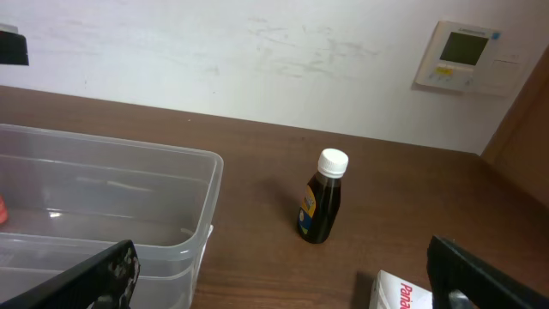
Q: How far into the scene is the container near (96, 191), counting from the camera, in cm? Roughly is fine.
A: 30
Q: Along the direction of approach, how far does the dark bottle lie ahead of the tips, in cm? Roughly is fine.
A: 19
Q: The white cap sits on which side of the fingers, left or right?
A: right
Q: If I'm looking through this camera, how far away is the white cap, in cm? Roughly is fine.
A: 29
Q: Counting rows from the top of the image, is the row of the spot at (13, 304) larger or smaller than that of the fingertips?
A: Larger
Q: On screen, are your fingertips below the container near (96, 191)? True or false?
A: True
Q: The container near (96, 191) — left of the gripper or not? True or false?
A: True
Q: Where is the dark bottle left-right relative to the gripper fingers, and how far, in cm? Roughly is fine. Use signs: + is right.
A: 5
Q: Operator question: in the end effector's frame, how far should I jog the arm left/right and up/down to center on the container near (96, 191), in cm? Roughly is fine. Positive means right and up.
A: -19, -9
